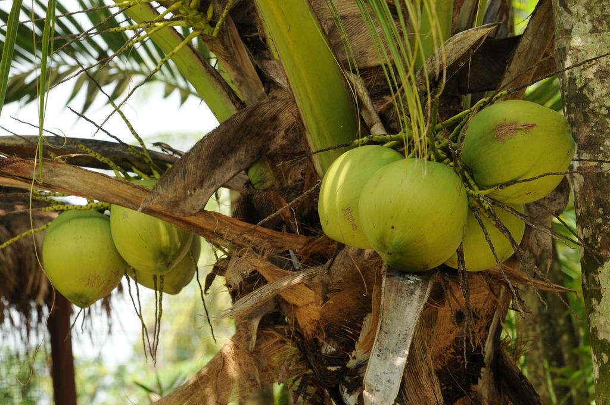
The coconut bunch at (450, 192) sits 1.63 meters from the camera.
The young coconut at (414, 213) appears at a camera distance of 1.61 meters.
Between the green coconut at (517, 149) and point (9, 172), the greater distance from the camera belongs to point (9, 172).
The photo places point (178, 191) at a depth of 2.10 meters.
The coconut bunch at (450, 192) and the green coconut at (517, 149) sit about 0.16 meters from each other.
A straight line from point (9, 172) to the young coconut at (414, 213) would be 1.05 meters long.
The depth of point (360, 177) is 1.72 meters.
Point (318, 36) sits 2.05 meters from the camera.
